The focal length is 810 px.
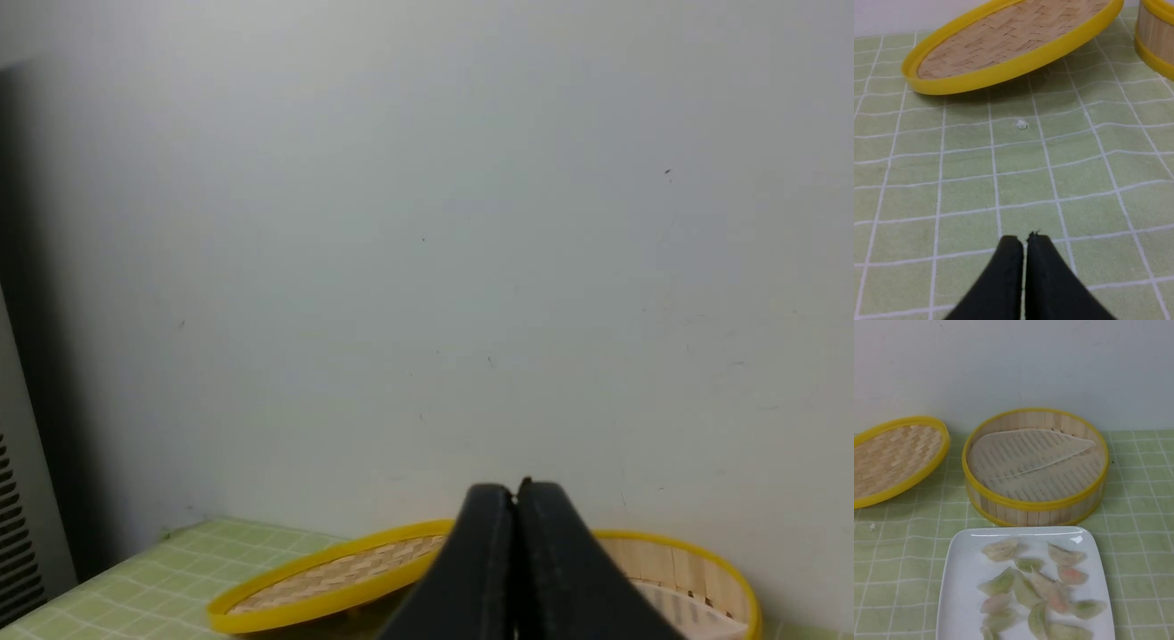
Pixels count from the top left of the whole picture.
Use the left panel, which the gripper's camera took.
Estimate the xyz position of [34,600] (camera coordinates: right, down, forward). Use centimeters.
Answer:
(-56.6, 40.8, 121.1)

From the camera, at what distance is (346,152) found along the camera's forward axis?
0.865 m

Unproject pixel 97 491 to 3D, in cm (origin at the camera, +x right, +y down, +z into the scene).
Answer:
(-53.9, 28.4, 137.3)

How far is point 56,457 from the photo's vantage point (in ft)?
4.668

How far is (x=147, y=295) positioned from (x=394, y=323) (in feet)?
1.415

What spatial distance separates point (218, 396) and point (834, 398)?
0.768 m

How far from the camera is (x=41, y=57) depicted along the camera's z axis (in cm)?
114.8

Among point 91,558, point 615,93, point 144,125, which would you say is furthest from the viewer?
point 91,558

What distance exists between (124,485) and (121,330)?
0.910 feet

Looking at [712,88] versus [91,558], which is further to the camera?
[91,558]

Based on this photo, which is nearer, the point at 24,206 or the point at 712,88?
the point at 712,88

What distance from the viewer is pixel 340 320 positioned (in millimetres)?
927

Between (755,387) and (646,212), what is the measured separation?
17.2 cm

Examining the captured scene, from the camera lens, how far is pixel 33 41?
1152 mm

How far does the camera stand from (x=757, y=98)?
1.982ft

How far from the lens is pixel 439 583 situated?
0.283 ft

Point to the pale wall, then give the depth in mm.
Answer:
[436, 266], 826 mm

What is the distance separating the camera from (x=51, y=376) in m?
1.348
